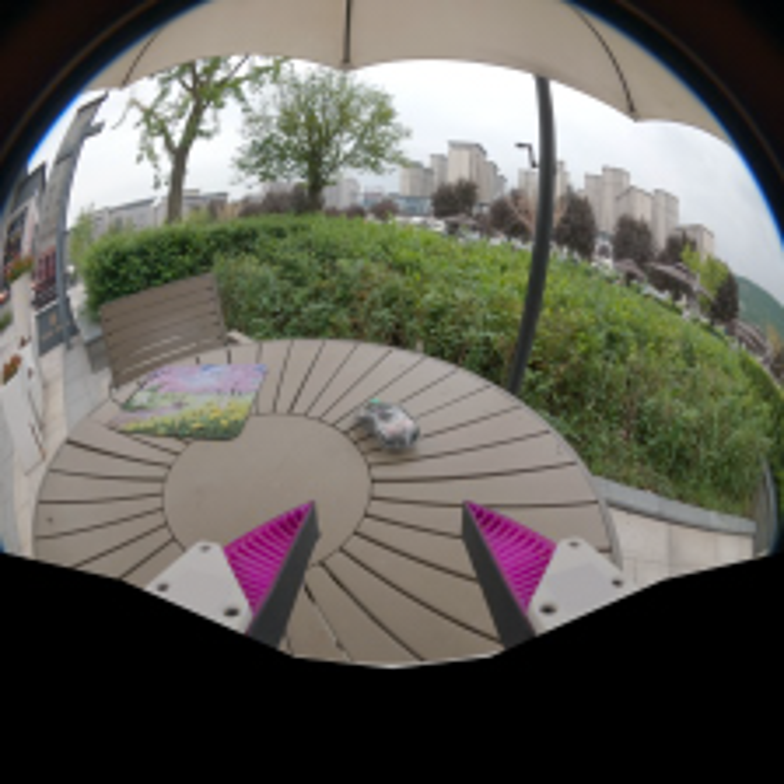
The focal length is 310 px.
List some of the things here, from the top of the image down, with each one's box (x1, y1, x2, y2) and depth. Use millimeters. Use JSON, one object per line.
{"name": "brown slatted chair", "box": [102, 273, 231, 396], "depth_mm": 785}
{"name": "colorful floral placemat", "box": [108, 364, 266, 441], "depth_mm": 428}
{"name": "crumpled plastic object", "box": [357, 399, 420, 452], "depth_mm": 377}

